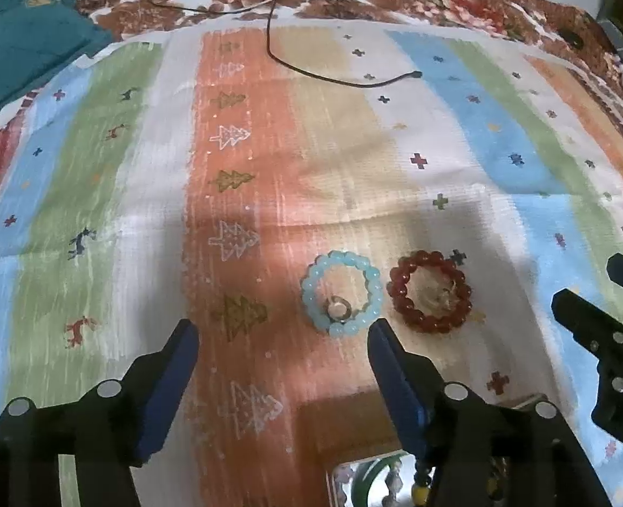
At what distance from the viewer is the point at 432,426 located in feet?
0.230

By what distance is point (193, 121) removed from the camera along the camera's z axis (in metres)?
0.333

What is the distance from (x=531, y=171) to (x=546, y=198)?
44 millimetres

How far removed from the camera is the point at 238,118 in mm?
338

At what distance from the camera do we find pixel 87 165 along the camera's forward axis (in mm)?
296

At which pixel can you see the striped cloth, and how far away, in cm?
(255,190), 28.9 cm

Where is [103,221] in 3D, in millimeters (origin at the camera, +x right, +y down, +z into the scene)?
(-186, -28, 256)

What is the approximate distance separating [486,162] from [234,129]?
0.284 meters

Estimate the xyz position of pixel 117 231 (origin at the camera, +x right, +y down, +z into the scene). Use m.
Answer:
(-0.168, -0.019, 0.253)

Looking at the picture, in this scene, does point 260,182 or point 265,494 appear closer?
point 265,494

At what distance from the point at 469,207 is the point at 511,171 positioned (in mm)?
102

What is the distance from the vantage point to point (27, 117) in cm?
33.0

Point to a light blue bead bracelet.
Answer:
[342, 293]

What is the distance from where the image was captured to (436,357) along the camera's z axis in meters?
0.232

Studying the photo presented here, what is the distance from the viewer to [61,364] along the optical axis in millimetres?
198

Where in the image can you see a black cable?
(337,81)

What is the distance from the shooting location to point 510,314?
0.247 meters

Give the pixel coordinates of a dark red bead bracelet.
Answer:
[429, 299]

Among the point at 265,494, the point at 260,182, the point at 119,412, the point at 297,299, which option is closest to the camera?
the point at 119,412

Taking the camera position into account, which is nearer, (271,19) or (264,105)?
(264,105)

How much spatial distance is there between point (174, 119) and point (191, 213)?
0.143m
